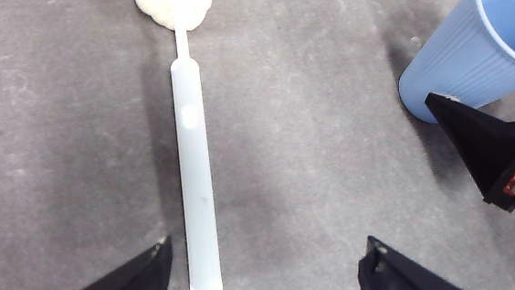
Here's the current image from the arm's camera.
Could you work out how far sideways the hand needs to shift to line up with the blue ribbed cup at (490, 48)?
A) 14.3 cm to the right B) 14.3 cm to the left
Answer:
A)
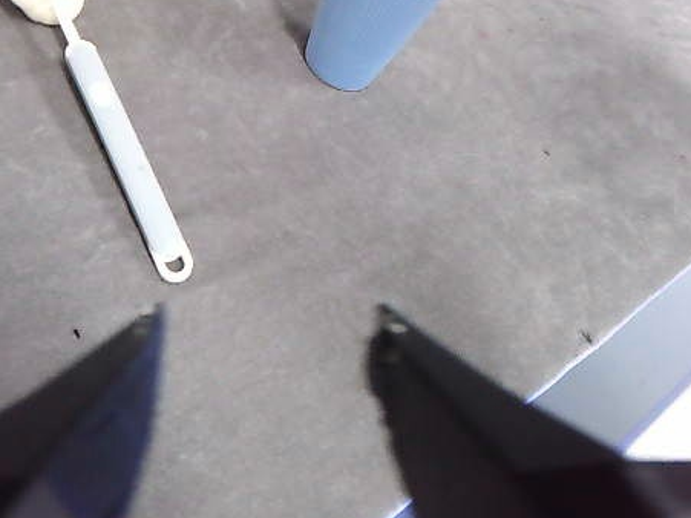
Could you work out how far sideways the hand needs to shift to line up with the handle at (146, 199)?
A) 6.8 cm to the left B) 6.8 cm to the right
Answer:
A)
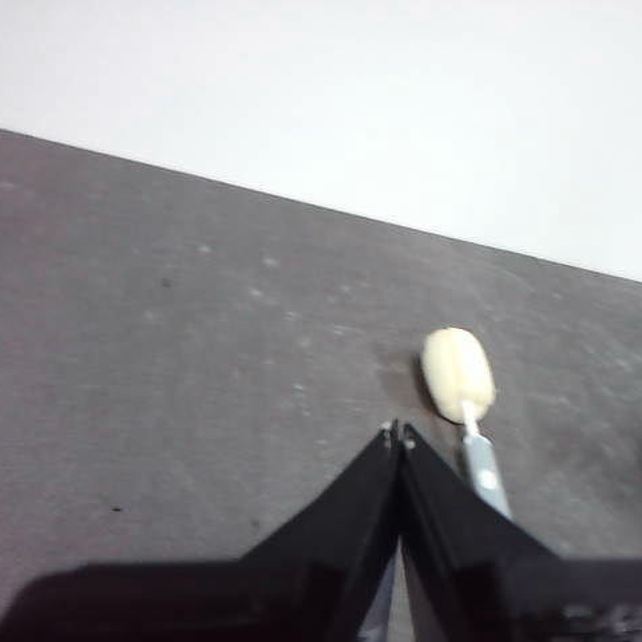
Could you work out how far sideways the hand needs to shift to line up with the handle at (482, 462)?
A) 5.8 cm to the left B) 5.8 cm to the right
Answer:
B)
